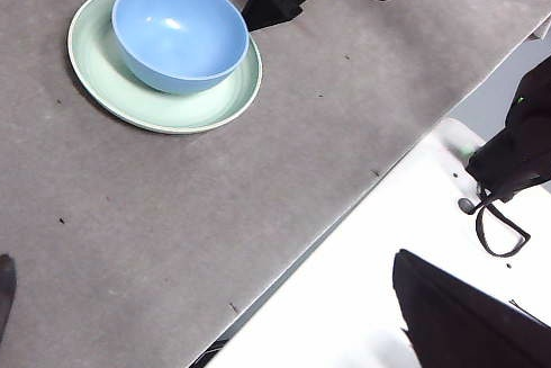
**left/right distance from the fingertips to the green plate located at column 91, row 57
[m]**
left by 0.116

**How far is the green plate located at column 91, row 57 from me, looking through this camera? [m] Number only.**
0.509

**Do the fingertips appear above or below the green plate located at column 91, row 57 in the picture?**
below

